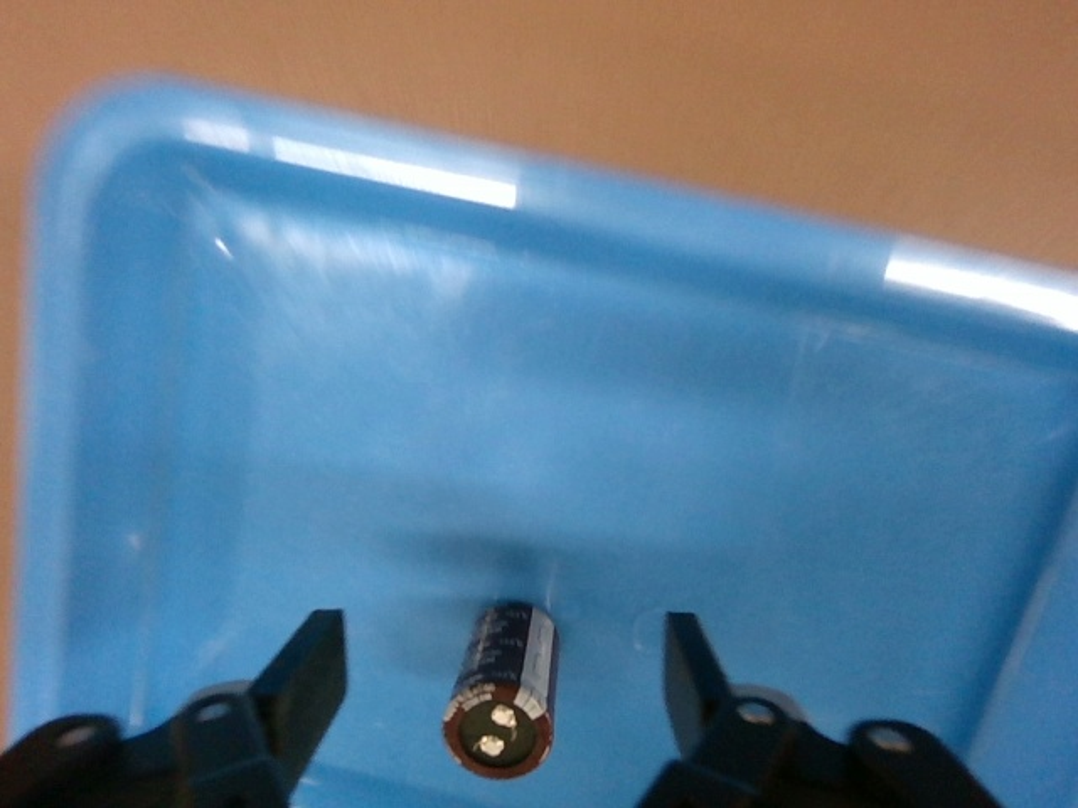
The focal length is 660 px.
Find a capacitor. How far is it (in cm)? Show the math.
Pixel: (501, 680)
Edges: (453, 687), (554, 693)
Span in the image = sqrt((554 - 453)^2 + (693 - 687)^2) = 101 px
True span ≈ 2.7 cm
Distance = focal length * true span / span in the image = 660 * 2.7 / 101 = 17.6 cm
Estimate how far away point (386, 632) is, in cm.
21.9
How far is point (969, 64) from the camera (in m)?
0.176
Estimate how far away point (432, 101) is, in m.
0.185
